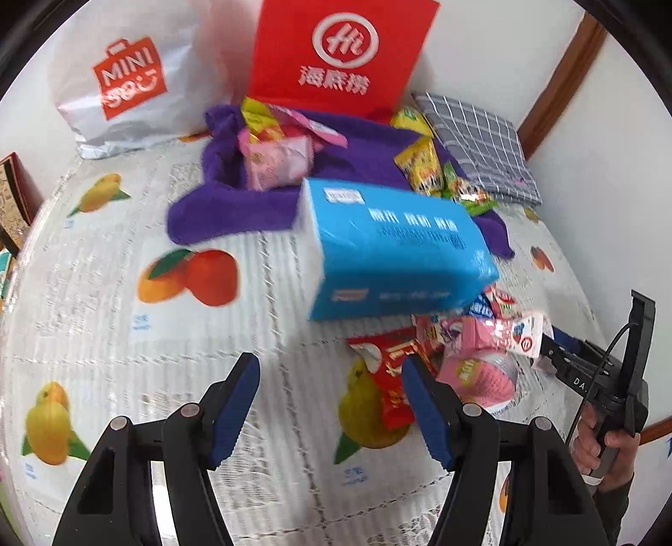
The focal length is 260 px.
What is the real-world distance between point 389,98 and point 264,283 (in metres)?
0.335

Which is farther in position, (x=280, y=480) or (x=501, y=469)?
(x=501, y=469)

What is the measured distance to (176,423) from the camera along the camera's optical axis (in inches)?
2.32

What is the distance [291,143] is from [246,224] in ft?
0.302

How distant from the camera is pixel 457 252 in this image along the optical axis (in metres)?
0.179

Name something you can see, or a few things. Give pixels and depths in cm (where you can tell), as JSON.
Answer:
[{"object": "tissue pack", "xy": [399, 250], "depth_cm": 16.3}, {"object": "white shopping bag", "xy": [134, 74]}, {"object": "red paper bag", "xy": [339, 52]}, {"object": "red packet", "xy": [391, 378], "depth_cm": 15.3}]

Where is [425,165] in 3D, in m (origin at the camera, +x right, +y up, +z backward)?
(0.110, 0.133, -0.293)

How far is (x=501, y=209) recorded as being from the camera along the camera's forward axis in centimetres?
39.3

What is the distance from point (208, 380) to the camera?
0.458 feet

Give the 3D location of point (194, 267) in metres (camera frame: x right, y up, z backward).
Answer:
(-0.108, 0.006, -0.180)

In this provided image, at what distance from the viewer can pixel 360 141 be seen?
361 mm

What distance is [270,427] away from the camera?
0.435 feet

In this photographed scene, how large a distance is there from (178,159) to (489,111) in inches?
25.62

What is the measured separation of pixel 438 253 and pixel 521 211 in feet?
1.390

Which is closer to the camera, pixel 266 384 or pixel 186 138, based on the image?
pixel 266 384

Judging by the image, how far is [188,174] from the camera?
0.238 m

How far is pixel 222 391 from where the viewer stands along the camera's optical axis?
79 millimetres
